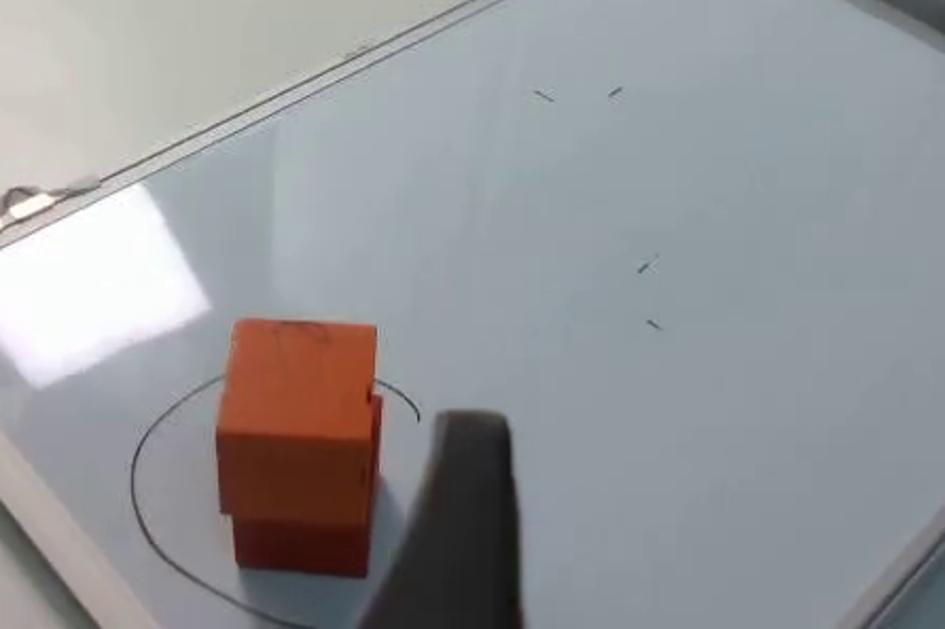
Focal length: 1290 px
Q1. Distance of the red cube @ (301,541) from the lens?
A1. Its depth is about 46.7 cm.

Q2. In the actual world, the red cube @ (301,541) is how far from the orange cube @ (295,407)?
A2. I get 7.4 cm.

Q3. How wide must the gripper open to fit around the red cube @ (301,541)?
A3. I'd say 5.2 cm.

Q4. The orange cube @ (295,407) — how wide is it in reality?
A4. Roughly 5.2 cm.

